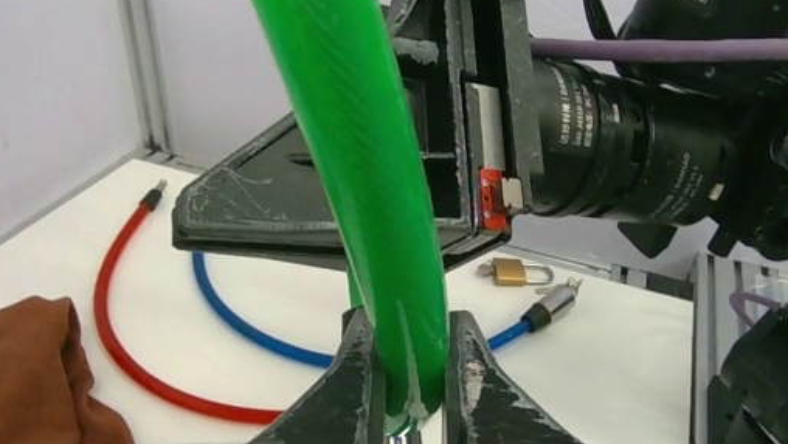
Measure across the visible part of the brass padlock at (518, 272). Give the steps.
Real span ≈ 8.1 cm
Opposite edges: (478, 272), (552, 272)
Apparent span = 552 - 478 = 74 px
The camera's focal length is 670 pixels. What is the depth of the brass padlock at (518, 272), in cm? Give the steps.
Depth = focal length · real span / apparent span = 670 · 8.1 / 74 = 73.3 cm
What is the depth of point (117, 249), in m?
0.699
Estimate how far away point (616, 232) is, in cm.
77.1
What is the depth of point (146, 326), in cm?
61.7
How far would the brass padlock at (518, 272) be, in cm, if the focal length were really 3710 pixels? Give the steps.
Depth = focal length · real span / apparent span = 3710 · 8.1 / 74 = 406.1 cm
